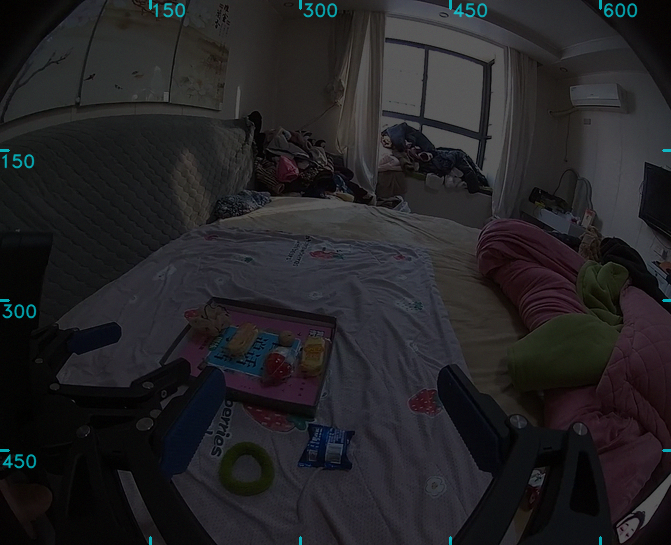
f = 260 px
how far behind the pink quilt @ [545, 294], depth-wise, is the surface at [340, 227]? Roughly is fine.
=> approx. 68 cm
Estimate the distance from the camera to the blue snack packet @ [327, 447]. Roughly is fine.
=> approx. 31 cm
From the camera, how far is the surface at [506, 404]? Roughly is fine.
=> approx. 39 cm
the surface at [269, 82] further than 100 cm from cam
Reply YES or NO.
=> YES
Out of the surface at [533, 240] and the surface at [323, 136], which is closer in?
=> the surface at [533, 240]
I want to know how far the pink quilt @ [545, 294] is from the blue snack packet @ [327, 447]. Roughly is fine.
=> approx. 64 cm
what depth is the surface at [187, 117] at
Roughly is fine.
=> approx. 104 cm
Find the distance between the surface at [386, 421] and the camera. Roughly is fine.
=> approx. 37 cm
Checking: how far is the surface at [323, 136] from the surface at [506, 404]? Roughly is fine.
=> approx. 269 cm
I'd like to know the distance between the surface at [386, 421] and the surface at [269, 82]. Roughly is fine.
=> approx. 297 cm
